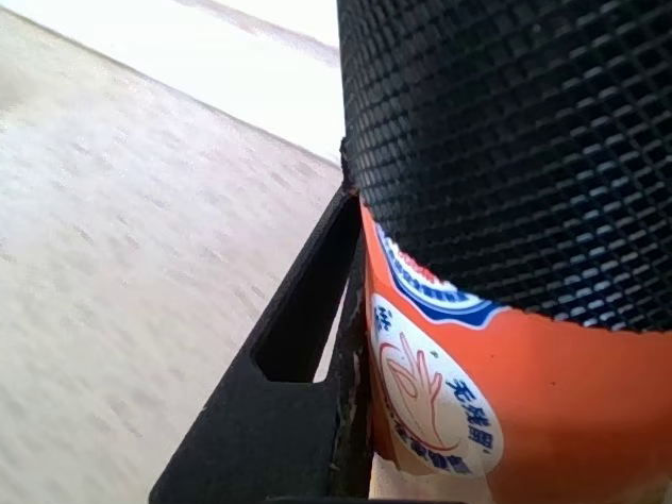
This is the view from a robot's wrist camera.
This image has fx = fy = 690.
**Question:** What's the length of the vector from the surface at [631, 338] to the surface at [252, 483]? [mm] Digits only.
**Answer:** 42

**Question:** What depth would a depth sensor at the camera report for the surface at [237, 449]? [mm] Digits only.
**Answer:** 81

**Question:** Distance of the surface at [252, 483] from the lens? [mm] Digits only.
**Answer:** 77

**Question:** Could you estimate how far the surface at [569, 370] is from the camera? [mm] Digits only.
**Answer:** 69

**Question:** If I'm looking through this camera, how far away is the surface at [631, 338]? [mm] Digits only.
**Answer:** 64

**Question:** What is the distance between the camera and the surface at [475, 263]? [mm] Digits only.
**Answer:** 66

